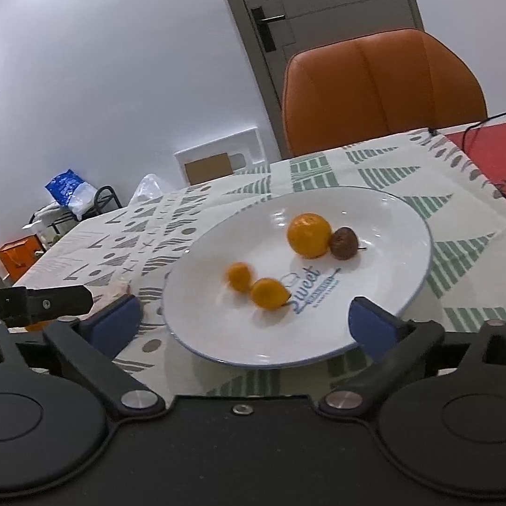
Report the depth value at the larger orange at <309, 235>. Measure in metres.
About 0.286 metres

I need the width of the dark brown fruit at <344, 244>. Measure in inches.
About 1.0 inches

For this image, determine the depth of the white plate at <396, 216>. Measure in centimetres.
About 25.9 centimetres

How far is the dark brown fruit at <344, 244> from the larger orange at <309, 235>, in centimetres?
About 3.1 centimetres

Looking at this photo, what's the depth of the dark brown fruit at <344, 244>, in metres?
About 0.272 metres

